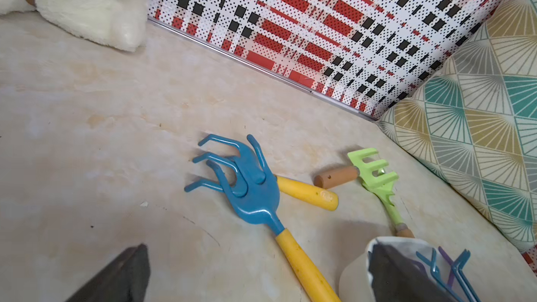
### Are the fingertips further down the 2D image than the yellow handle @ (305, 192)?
yes

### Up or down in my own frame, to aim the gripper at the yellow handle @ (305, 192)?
down

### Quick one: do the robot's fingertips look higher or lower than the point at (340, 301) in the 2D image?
higher

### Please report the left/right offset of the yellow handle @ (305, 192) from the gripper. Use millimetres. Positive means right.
+65

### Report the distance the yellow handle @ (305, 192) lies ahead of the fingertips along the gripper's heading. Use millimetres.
204

